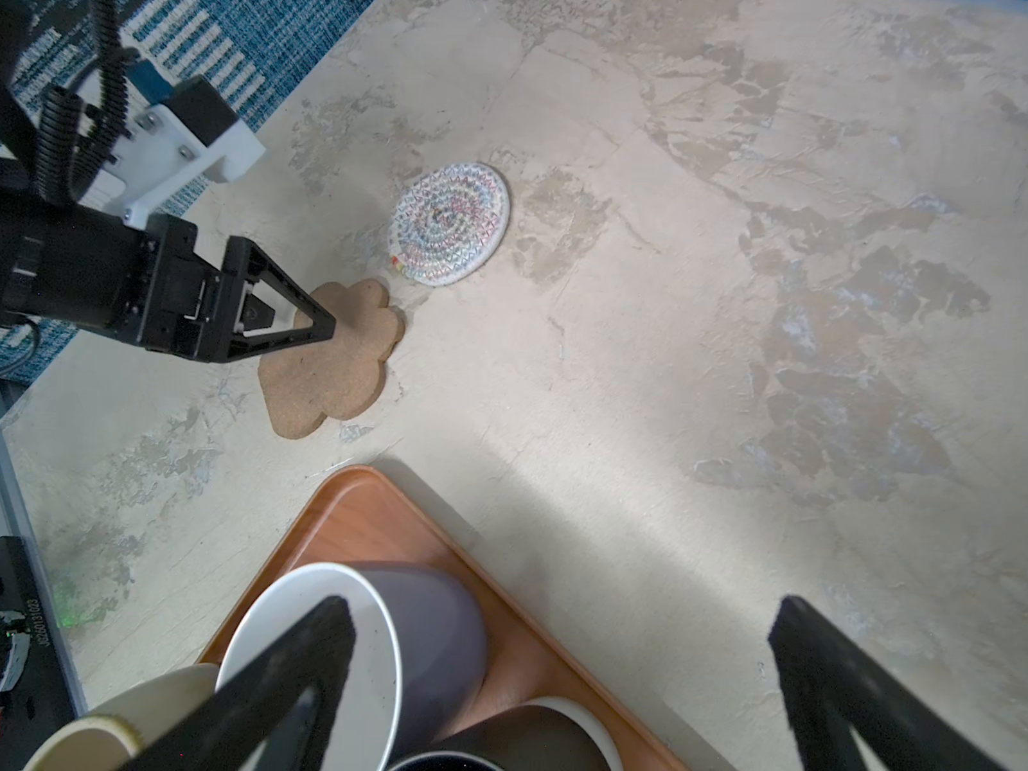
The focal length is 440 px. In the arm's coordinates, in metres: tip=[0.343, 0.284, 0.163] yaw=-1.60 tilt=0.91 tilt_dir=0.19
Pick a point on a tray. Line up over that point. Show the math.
Tray: pixel (358, 523)
Spot straight below the gripper: (635, 600)
Offset right in the picture ~ -0.174 m
Offset up in the picture ~ 0.042 m
Picture right, in the arm's axes = (cos(yaw), sin(yaw)) = (cos(-1.60), sin(-1.60)) = (-0.029, -1.000)
Picture up, in the arm's axes = (-sin(yaw), cos(yaw)) = (1.000, -0.029)
Move = offset right * picture right + offset up * picture up = -0.174 * (-0.029, -1.000) + 0.042 * (1.000, -0.029) = (0.047, 0.173) m
Target = tip + move = (0.343, 0.284) + (0.047, 0.173) = (0.390, 0.457) m
Length of the move = sqrt(0.047**2 + 0.173**2) = 0.179 m
Lined up before the move (within 0.02 m)? 0.179 >= 0.02, so no
